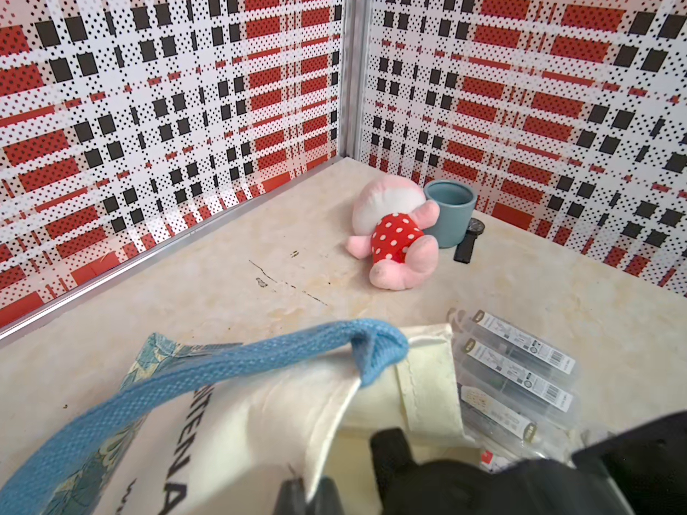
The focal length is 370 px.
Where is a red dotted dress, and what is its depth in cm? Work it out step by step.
Location: (396, 233)
Edges: (377, 262), (409, 218)
Size in pixels = √((409 - 377)² + (262 - 218)²) = 54 px
True size ≈ 6.9 cm
Distance = focal length · true size / size in pixels = 370 · 6.9 / 54 = 47.3 cm
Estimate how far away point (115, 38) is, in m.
0.444
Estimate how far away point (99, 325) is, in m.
0.478
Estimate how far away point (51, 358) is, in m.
0.444
